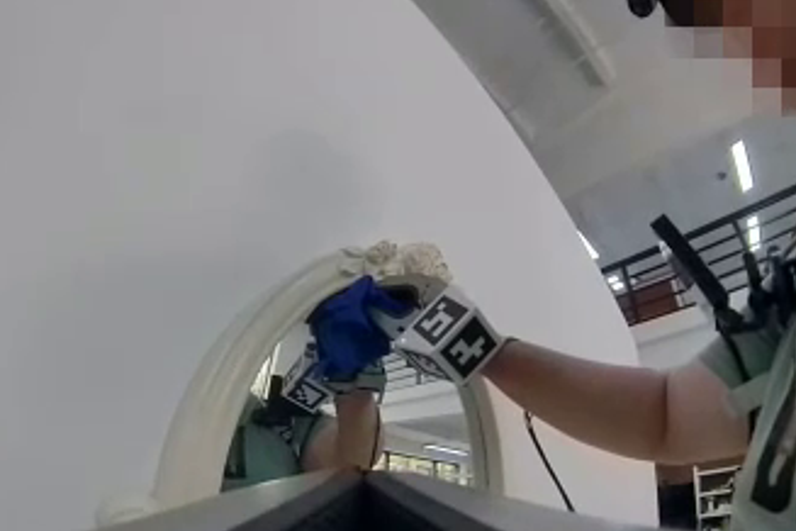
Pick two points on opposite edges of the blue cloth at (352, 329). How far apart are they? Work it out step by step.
Real size ~ 12.8 cm
Endpoints: (317, 354), (397, 298)
Size in pixels = sqrt((397 - 317)**2 + (354 - 298)**2) = 98 px
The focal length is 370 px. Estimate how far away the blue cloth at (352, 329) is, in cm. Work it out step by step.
Distance = focal length * real size / size in pixels = 370 * 12.8 / 98 = 48.3 cm
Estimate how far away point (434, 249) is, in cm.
59.3
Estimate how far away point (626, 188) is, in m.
4.64
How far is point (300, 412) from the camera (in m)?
0.42
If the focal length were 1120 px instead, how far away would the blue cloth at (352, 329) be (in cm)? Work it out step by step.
Distance = focal length * real size / size in pixels = 1120 * 12.8 / 98 = 146.3 cm
